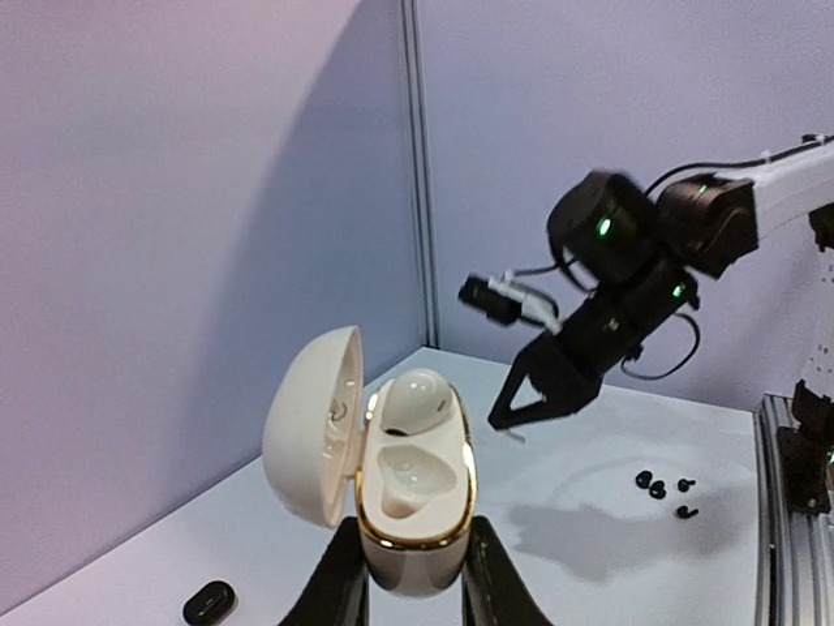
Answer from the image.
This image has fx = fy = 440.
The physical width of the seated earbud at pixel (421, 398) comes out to 1.5 cm.
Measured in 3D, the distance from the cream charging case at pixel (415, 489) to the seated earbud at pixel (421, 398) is 2.1 cm.
